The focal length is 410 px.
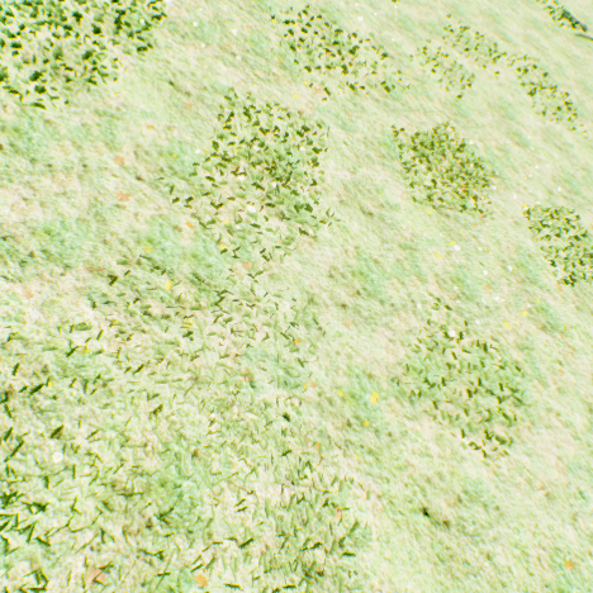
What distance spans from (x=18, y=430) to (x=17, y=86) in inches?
142

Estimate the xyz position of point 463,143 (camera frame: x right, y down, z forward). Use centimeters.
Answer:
(287, -264, 691)

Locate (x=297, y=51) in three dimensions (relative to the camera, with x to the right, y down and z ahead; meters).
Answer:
(0.01, -3.99, 6.40)

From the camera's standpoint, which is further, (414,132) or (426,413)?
(414,132)

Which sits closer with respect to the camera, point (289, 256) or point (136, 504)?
point (136, 504)

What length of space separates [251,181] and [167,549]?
148 inches

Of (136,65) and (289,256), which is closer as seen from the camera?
(289,256)

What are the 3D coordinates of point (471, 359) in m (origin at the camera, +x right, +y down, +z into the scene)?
(2.13, 0.75, 5.00)

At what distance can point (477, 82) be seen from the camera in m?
8.26

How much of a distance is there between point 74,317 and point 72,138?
2.05 meters

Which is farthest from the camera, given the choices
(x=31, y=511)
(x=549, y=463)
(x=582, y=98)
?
(x=582, y=98)

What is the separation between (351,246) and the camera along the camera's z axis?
16.6 ft

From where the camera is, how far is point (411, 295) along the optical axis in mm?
5071

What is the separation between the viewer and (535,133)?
27.0ft

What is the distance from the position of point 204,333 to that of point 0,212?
2.16m

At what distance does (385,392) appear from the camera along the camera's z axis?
436 centimetres

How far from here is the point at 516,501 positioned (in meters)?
4.40

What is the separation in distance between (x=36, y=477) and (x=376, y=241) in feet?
13.9

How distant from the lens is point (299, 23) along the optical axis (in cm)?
677

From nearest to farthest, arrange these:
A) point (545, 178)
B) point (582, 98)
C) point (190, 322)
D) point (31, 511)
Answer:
point (31, 511) < point (190, 322) < point (545, 178) < point (582, 98)

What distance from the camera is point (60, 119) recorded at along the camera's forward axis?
425 centimetres

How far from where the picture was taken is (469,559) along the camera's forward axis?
3940mm

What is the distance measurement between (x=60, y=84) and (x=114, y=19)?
1.49 meters
